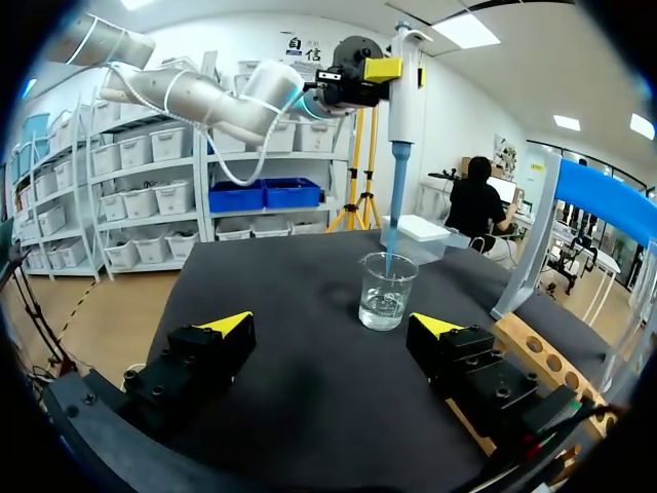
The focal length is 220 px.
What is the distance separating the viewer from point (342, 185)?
2.211m

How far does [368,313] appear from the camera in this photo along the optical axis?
0.811ft

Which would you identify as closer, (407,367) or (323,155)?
(407,367)

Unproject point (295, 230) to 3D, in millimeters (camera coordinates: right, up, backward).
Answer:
(-337, 83, -1936)

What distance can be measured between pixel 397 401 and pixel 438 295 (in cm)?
20.8

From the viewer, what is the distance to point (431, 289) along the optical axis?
0.336 meters

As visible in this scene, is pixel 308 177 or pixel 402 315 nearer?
pixel 402 315

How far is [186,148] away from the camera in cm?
130.5

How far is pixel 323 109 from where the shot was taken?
0.327 meters

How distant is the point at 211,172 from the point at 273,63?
1694mm

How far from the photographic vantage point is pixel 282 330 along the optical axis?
240mm

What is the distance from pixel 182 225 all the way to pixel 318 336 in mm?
1931

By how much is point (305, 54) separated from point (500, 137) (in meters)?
3.801

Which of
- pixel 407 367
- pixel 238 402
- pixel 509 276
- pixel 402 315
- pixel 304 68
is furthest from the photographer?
pixel 304 68

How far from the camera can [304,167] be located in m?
2.095

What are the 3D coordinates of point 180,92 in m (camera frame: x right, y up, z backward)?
(-0.285, 0.275, -0.258)

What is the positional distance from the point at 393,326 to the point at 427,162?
2851mm

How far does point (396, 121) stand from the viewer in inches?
6.93

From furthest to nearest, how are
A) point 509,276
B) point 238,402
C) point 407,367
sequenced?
point 509,276, point 407,367, point 238,402

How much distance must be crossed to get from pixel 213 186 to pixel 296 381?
191.7cm

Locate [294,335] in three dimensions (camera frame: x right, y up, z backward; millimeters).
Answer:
(-45, -112, -234)

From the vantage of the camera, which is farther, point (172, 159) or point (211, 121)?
point (172, 159)

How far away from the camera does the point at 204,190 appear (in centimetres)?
135.6
